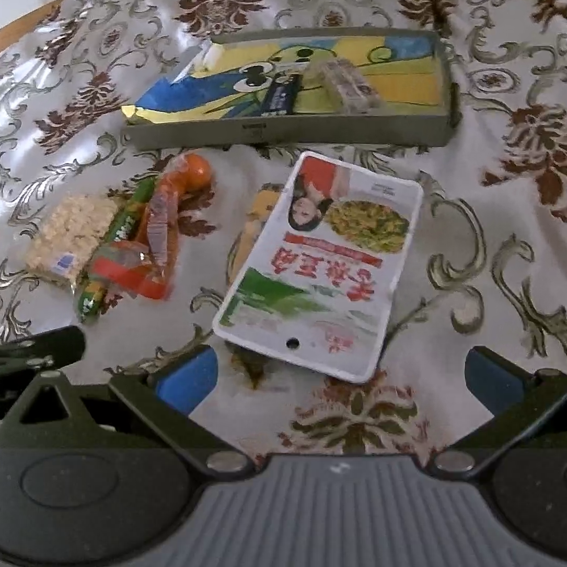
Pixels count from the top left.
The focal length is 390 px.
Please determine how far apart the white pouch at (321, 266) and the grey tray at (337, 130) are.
Around 15.6 centimeters.

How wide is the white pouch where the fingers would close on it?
Around 9.9 centimeters.

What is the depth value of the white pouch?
Around 24.9 centimeters.

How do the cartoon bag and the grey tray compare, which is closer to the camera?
The grey tray.

